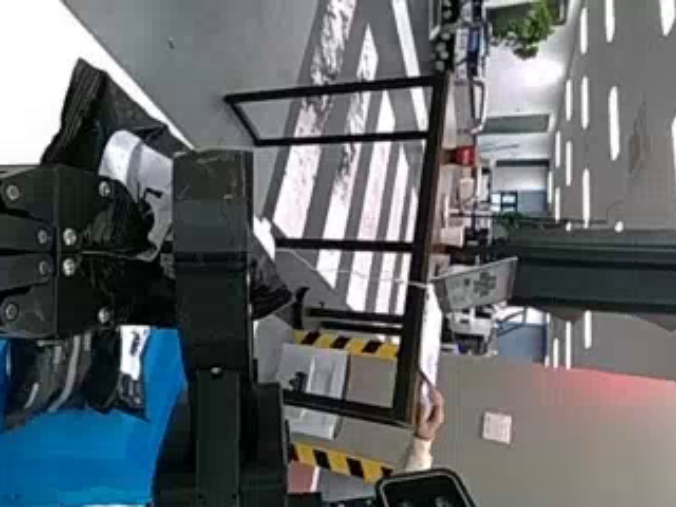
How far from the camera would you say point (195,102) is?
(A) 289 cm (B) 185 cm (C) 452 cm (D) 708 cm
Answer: B
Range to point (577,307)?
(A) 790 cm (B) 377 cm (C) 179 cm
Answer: C
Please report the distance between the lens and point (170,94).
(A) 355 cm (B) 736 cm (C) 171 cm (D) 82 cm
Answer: C
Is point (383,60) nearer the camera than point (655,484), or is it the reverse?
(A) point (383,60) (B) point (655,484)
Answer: B
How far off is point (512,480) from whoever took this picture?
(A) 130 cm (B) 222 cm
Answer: B
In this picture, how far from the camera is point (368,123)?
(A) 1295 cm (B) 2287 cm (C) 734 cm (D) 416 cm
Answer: D
